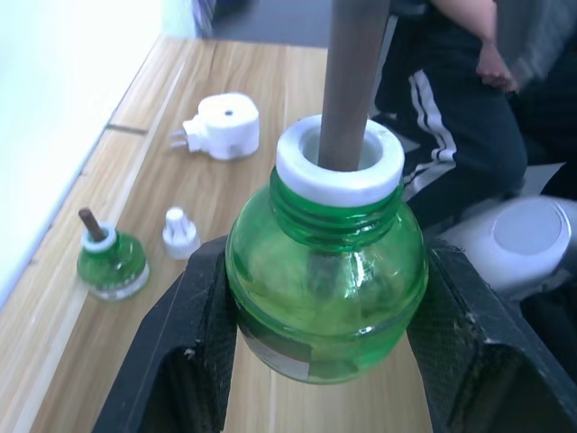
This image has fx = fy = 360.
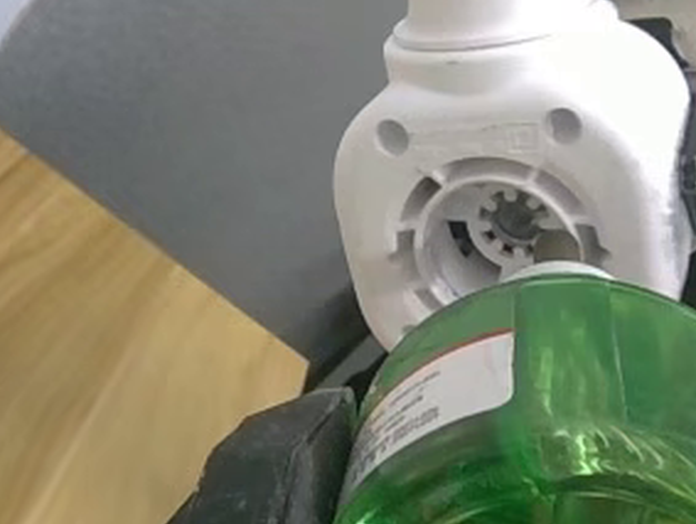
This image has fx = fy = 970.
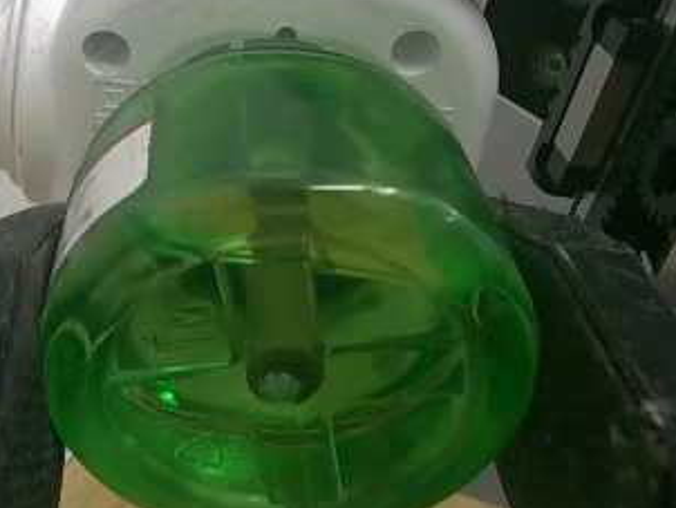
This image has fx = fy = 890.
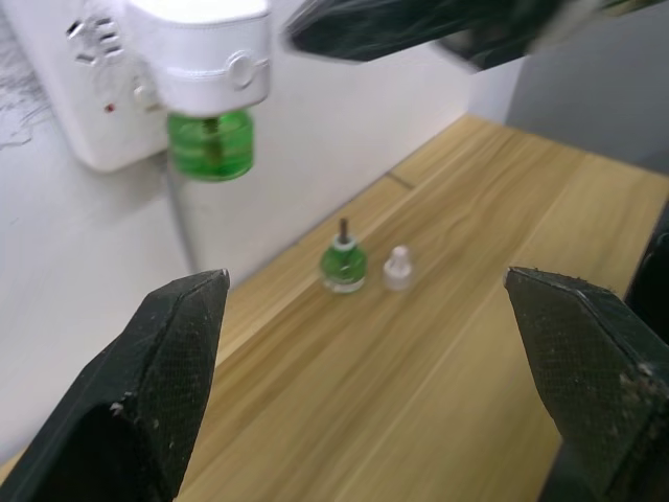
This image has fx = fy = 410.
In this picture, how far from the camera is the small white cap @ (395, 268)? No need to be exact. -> It's 38cm away.
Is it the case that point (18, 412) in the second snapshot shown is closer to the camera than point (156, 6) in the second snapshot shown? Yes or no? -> Yes.
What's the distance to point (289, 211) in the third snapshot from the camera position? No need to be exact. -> 7cm from the camera.
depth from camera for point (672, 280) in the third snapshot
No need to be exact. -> Somewhere near 12cm.
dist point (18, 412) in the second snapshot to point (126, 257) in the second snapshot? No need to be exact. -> About 17cm apart.
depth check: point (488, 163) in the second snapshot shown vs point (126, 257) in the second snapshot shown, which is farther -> I think point (126, 257) in the second snapshot shown.
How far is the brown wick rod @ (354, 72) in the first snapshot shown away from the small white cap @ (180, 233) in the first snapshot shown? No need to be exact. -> Approximately 22cm.
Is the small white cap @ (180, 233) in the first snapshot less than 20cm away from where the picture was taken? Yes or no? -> No.
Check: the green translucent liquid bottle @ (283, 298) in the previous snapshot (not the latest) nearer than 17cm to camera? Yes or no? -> Yes.
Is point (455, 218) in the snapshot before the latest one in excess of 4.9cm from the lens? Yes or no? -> Yes.
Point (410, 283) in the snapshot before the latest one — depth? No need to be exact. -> 7cm.
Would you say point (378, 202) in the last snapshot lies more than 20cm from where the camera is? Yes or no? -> Yes.
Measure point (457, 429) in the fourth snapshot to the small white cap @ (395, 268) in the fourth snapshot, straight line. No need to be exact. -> I get 15cm.
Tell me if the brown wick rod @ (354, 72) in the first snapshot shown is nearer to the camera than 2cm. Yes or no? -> No.
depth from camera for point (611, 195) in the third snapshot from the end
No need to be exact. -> Maybe 14cm.
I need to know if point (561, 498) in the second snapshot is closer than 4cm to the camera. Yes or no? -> No.
